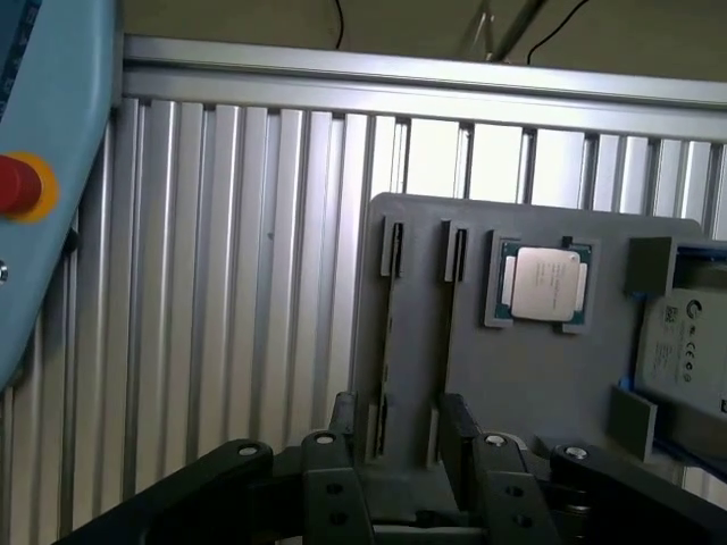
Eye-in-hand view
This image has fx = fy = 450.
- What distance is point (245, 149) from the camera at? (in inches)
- About 11.0 in.
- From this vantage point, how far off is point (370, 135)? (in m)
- About 0.281 m.
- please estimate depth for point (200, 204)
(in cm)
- About 28.3 cm.
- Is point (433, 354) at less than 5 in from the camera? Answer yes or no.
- No.
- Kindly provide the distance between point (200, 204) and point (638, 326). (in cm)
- About 28.6 cm.
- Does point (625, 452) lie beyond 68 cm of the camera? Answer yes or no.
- No.
